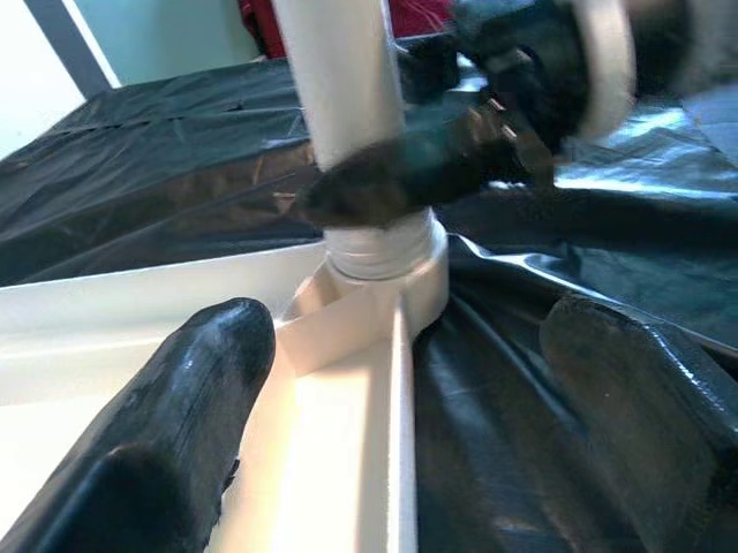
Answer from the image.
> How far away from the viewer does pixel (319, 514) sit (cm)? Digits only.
14.9
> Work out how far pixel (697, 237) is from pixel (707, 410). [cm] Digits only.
17.3
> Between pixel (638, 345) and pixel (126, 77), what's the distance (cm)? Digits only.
92.7
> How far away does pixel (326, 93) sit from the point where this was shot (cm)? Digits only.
15.1
